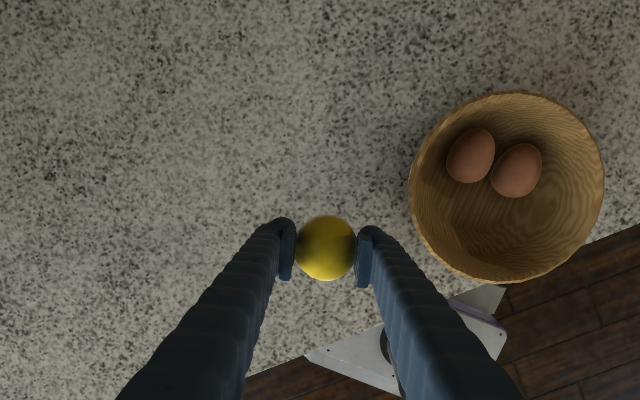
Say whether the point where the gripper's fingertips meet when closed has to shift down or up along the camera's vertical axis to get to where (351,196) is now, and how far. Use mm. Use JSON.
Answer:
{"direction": "up", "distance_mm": 47}

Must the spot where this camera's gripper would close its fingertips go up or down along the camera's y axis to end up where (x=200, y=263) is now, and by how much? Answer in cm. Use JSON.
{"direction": "down", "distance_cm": 3.1}

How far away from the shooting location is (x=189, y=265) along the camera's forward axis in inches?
16.18

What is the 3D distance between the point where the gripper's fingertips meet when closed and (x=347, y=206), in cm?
10.9

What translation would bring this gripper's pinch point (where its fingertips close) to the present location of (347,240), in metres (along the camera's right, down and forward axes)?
(0.018, -0.010, -0.008)

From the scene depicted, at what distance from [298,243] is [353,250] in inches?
1.83

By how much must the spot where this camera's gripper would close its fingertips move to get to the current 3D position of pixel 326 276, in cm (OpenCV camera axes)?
(0.1, 2.1, -0.6)

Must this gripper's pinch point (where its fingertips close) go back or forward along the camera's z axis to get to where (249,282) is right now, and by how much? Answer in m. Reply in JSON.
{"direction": "back", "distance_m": 0.143}

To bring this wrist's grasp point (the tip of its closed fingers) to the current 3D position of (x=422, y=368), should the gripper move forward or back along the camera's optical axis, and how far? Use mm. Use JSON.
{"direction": "back", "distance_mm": 185}

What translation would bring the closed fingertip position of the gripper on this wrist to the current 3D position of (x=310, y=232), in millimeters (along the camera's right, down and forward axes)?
(-12, -16, -8)

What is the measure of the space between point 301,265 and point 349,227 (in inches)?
2.05

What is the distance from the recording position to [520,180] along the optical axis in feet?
1.132

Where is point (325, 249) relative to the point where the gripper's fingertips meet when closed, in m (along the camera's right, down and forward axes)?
(0.000, -0.003, -0.015)

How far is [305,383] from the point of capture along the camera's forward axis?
139.4 centimetres

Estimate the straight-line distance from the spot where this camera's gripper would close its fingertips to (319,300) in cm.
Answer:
13.6

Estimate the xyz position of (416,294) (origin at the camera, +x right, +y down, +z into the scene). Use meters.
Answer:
(0.044, 0.043, 0.160)

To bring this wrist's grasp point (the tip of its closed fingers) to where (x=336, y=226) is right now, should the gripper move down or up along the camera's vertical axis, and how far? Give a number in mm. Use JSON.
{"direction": "up", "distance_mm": 21}

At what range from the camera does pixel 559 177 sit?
36.0cm

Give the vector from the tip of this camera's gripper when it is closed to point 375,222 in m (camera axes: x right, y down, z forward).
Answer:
(0.059, -0.018, 0.101)

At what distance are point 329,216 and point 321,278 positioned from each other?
0.053 metres
